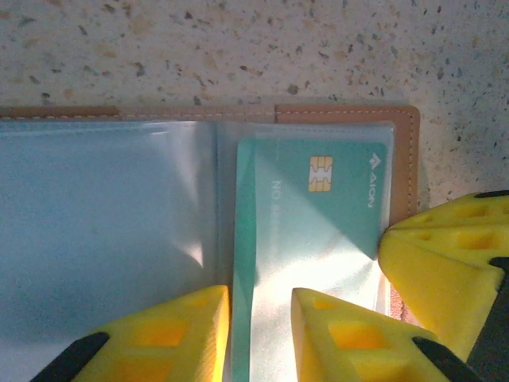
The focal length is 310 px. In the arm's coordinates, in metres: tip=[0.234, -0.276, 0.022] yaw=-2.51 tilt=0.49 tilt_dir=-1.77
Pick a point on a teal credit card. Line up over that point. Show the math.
Teal credit card: at (312, 195)
Where the gripper would land: (255, 299)
Error right in the picture ≈ 0.018 m
Error up in the picture ≈ 0.031 m
Picture right, in the arm's axes = (cos(yaw), sin(yaw)) = (cos(-2.51), sin(-2.51)) = (-0.807, -0.590)
Picture up, in the arm's axes = (-sin(yaw), cos(yaw)) = (0.590, -0.807)
Move = error right × picture right + error up × picture up = 0.018 × (-0.807, -0.590) + 0.031 × (0.590, -0.807) = (0.004, -0.036) m
Target = tip + move = (0.234, -0.276) + (0.004, -0.036) = (0.238, -0.312) m
Distance to move = √(0.004² + (-0.036)²) = 0.036 m
Lined up before moving (within 0.02 m)? 0.036 ≥ 0.02, so no
